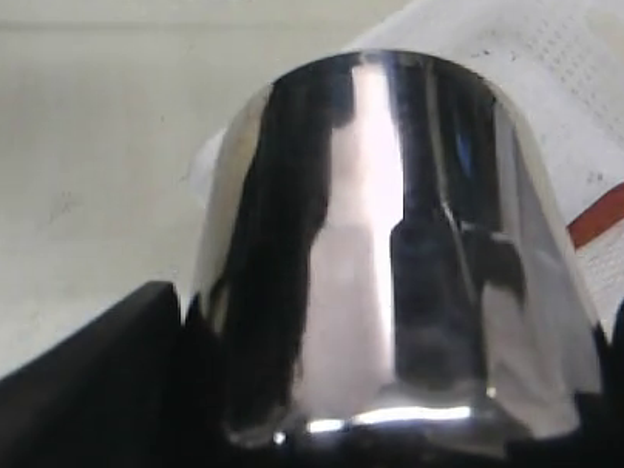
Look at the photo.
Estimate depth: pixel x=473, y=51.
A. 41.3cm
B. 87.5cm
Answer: A. 41.3cm
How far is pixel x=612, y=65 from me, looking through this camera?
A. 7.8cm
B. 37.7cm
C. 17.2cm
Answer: B. 37.7cm
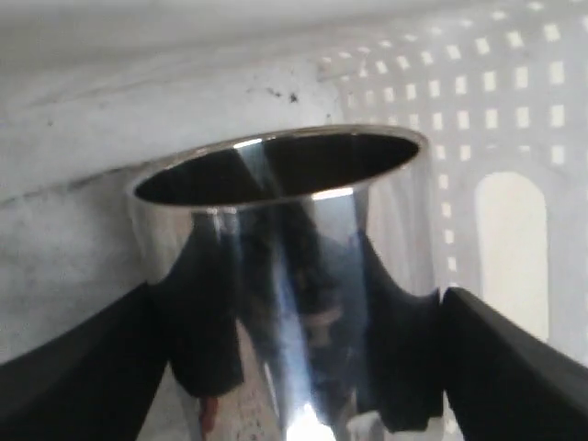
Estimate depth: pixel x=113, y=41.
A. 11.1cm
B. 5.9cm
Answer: A. 11.1cm
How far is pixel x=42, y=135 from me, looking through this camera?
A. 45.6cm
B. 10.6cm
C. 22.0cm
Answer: B. 10.6cm
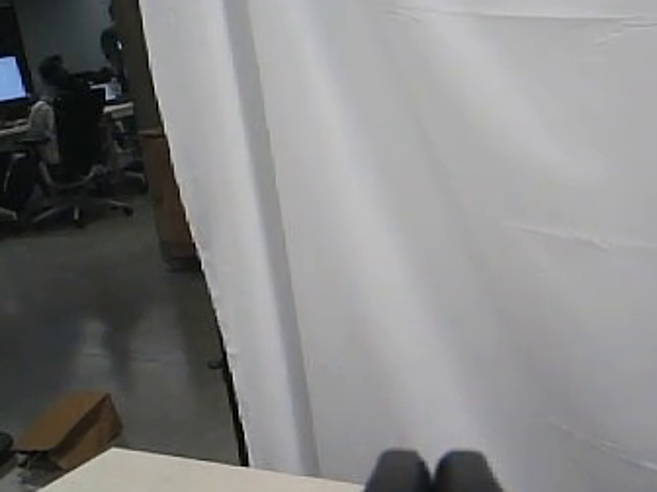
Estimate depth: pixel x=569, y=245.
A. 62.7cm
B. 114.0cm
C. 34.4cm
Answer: B. 114.0cm
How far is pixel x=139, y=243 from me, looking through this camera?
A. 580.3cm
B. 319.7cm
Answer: A. 580.3cm
